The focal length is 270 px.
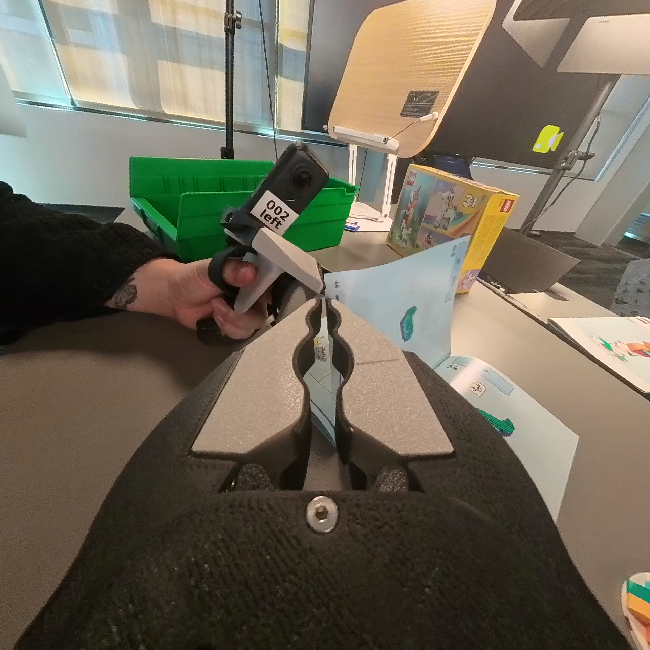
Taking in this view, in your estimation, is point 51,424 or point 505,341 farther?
point 505,341

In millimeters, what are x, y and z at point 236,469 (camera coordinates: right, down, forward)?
(-20, 33, 62)

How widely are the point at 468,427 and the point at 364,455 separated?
0.028 metres

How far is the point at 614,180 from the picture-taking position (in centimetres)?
361.2

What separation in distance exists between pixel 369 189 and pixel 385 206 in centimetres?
248.0

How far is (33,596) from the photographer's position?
0.122 meters

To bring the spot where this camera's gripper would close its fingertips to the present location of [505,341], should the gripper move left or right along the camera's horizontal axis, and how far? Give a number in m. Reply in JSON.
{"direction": "right", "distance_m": 0.219}

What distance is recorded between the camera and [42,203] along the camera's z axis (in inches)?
89.59

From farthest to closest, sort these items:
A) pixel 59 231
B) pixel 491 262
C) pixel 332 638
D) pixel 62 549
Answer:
1. pixel 491 262
2. pixel 59 231
3. pixel 62 549
4. pixel 332 638

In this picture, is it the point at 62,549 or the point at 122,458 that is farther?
the point at 122,458

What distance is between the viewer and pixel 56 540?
0.138 m

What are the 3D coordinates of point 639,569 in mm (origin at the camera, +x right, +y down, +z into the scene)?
(185, 144, 161)

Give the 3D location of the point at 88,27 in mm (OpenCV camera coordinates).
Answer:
(-1586, -1997, 1832)

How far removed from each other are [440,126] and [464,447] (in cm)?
186.3

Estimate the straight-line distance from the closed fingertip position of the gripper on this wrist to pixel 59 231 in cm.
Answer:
26.5

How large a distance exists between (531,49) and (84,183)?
10.042 feet

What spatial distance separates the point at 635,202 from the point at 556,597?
17.936 ft

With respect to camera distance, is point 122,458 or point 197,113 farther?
point 197,113

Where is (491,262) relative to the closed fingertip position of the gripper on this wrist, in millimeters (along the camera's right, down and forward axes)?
(329, -109, 385)

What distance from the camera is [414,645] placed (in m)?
0.037

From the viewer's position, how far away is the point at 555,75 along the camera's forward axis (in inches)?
56.63

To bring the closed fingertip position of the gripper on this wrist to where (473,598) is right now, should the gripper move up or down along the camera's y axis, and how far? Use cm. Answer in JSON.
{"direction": "down", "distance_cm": 5.4}

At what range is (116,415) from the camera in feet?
0.637

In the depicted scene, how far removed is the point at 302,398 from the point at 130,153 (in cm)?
304.4

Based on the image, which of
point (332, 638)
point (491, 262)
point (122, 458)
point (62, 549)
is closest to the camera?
point (332, 638)

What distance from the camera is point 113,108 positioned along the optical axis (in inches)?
82.10

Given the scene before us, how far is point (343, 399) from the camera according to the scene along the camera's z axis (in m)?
0.078
